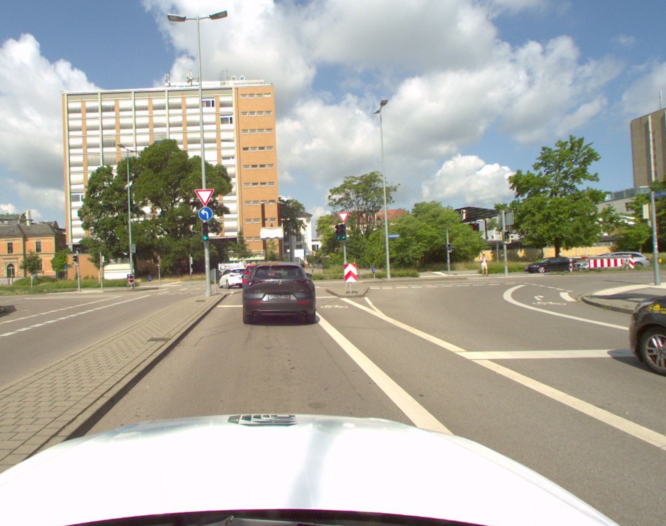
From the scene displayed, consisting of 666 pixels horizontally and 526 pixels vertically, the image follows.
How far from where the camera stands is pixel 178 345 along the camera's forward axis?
7195 millimetres

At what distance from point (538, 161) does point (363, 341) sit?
57817 millimetres

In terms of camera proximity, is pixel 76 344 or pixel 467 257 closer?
pixel 76 344

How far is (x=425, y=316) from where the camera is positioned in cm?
1160

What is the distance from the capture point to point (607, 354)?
735 centimetres

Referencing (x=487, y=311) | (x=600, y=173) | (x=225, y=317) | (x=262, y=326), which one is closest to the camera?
(x=262, y=326)

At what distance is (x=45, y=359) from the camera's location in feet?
20.0

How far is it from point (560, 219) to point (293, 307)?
48497mm

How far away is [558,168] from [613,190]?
6.48 m

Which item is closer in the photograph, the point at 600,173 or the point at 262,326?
the point at 262,326

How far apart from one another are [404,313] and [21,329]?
10.5m

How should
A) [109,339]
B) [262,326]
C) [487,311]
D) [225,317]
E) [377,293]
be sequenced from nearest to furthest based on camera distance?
[109,339]
[262,326]
[225,317]
[487,311]
[377,293]

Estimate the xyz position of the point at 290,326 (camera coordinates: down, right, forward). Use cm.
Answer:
(146, -107, 972)

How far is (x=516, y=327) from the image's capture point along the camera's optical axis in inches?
389

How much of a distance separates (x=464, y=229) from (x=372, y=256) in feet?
57.0

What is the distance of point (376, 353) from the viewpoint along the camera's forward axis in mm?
7143

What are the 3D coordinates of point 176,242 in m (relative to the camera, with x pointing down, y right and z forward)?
(-2.61, -20.91, 51.98)

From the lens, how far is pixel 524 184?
193 feet

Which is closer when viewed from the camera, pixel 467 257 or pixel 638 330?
pixel 638 330

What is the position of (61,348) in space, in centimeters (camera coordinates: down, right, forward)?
(161, -513, 700)

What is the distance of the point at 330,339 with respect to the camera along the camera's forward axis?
8.13 m

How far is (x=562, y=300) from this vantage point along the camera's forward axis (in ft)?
51.0

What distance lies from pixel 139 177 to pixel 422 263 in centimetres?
3862
